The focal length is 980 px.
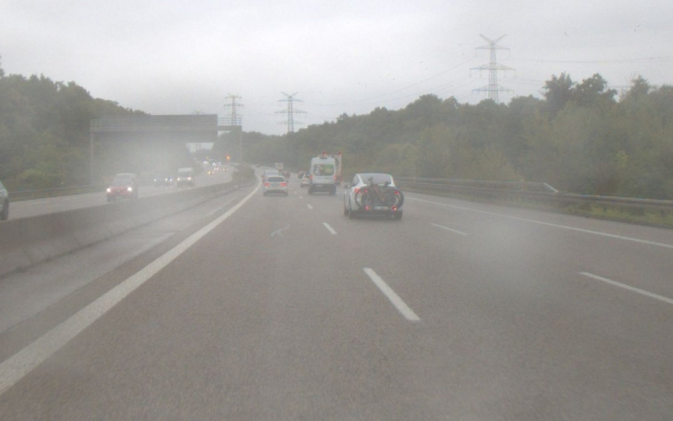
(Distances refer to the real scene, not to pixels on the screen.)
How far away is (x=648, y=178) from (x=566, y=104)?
1695 centimetres

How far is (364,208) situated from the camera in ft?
110

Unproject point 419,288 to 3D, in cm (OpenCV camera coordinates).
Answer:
(113, 102, 1364)

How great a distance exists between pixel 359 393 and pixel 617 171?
48.0 metres

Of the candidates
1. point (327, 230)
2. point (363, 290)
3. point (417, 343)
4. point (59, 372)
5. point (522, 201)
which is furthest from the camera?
point (522, 201)

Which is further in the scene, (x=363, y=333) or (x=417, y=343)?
(x=363, y=333)

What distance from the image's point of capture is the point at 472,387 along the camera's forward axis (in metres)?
7.33

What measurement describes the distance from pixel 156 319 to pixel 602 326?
4.62m

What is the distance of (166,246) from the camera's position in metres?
21.1

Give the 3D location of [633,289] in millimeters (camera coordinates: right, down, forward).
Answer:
(4052, 1024, 13656)

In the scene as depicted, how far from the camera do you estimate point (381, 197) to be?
33575 mm

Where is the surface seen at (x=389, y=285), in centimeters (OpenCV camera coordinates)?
(75, 101, 1399)

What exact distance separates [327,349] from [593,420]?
9.82 ft

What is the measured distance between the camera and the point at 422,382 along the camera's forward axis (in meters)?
7.42

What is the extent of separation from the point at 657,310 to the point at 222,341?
5.39 m

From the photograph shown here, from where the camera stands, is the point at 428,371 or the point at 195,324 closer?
the point at 428,371

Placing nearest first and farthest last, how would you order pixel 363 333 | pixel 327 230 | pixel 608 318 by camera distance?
1. pixel 363 333
2. pixel 608 318
3. pixel 327 230

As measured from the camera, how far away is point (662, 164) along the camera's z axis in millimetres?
47474

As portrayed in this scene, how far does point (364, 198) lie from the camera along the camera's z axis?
111ft

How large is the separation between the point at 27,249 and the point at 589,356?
10872 mm

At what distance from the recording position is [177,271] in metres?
15.9

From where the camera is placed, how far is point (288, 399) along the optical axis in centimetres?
694

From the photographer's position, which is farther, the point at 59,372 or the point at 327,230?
the point at 327,230
